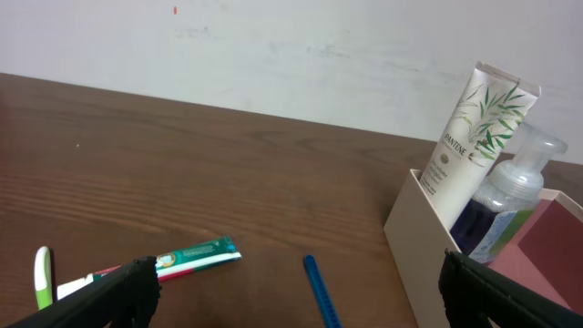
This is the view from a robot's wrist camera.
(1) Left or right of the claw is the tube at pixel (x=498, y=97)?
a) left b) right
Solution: b
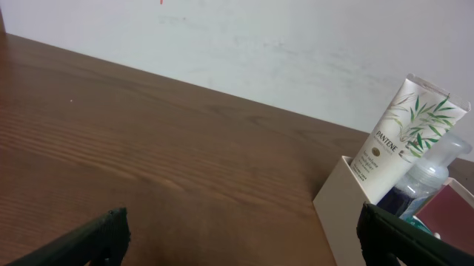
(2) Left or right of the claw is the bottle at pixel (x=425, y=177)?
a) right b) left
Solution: a
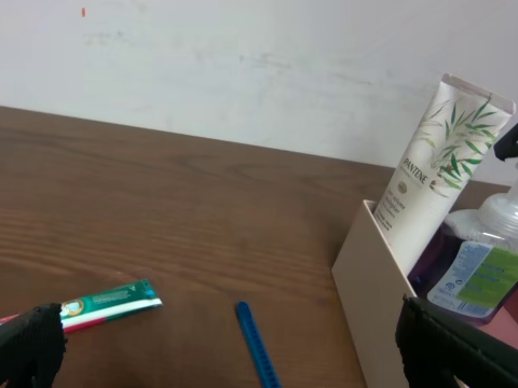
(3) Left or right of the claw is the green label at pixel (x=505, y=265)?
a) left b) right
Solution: b
